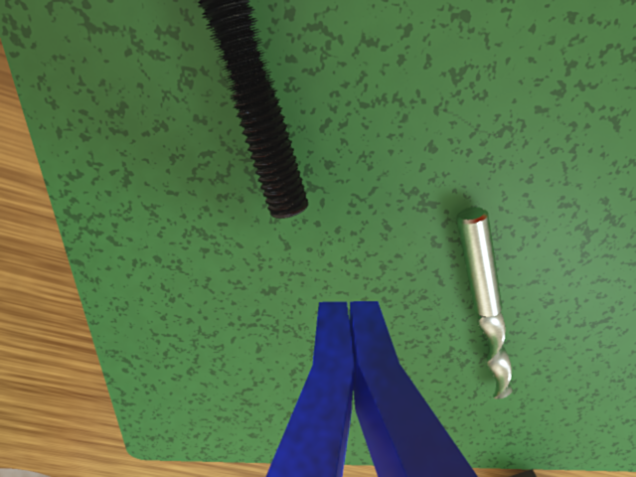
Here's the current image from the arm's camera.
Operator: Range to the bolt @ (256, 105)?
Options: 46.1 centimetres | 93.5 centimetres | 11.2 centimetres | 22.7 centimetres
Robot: 11.2 centimetres
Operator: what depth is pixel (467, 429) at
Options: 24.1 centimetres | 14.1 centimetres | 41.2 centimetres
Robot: 24.1 centimetres
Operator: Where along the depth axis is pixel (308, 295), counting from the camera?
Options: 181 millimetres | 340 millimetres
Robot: 181 millimetres
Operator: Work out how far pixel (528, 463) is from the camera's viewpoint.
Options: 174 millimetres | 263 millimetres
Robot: 263 millimetres
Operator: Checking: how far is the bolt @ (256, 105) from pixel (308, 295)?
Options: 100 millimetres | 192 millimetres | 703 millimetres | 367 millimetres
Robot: 100 millimetres
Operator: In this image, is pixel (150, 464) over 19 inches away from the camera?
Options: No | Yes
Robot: No
